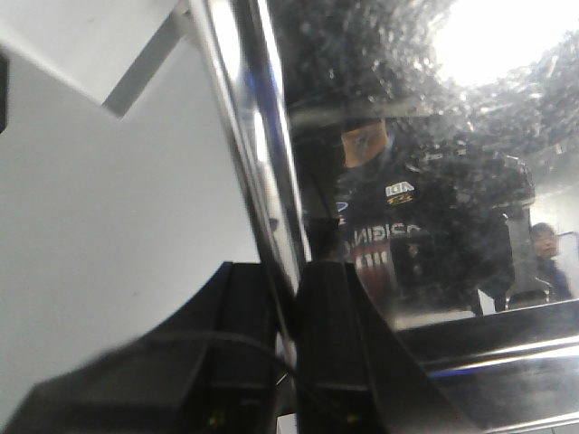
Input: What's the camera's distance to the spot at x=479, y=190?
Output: From the viewpoint of this photo, the spot at x=479, y=190 is 17.1 centimetres away.
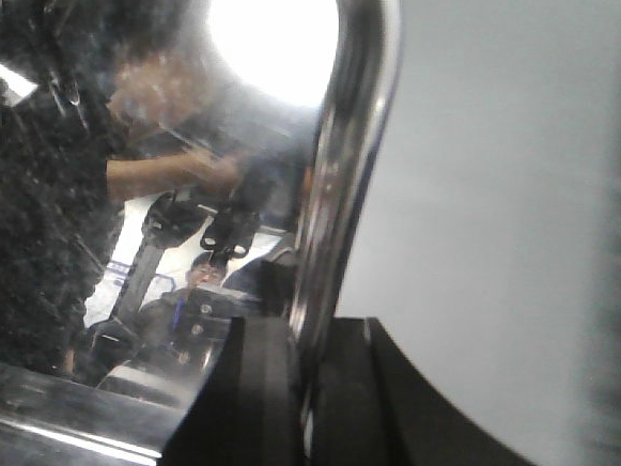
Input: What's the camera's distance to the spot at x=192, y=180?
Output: From the viewpoint of this photo, the spot at x=192, y=180 is 20.5 centimetres away.
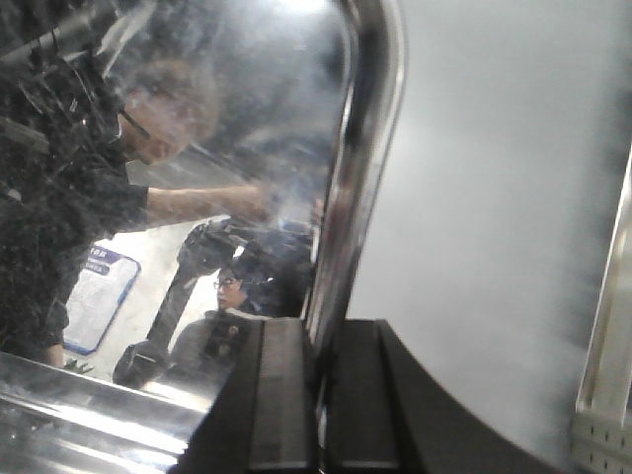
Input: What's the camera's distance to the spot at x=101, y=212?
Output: From the viewpoint of this photo, the spot at x=101, y=212 is 19.7 centimetres away.
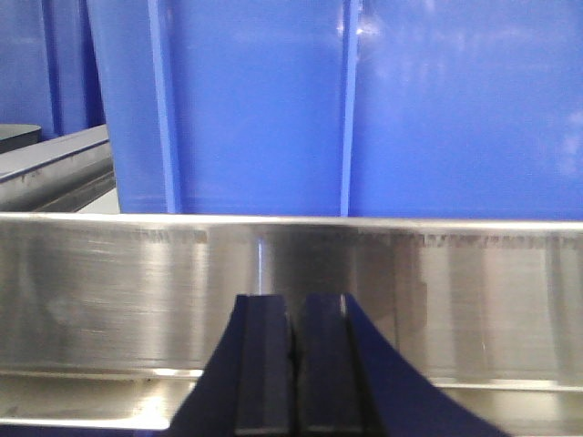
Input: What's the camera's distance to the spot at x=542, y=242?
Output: From the viewpoint of this photo, the spot at x=542, y=242 is 19.2 centimetres away.
